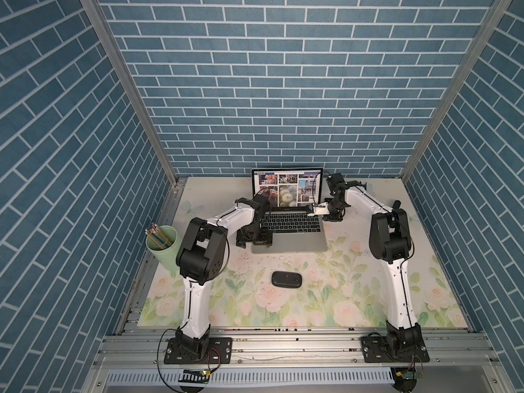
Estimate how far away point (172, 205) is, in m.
1.159
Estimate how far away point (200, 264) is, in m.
0.546
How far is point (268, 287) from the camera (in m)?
0.880
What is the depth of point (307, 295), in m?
0.866
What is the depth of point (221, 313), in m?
0.826
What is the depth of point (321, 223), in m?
1.055
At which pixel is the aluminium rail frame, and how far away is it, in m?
(323, 348), 0.770 m
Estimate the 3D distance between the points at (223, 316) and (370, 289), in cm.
53.1
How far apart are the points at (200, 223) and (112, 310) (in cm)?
55.7
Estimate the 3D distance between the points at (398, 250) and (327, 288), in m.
0.339
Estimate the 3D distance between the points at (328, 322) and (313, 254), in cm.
25.0
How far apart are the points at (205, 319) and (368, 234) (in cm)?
50.5
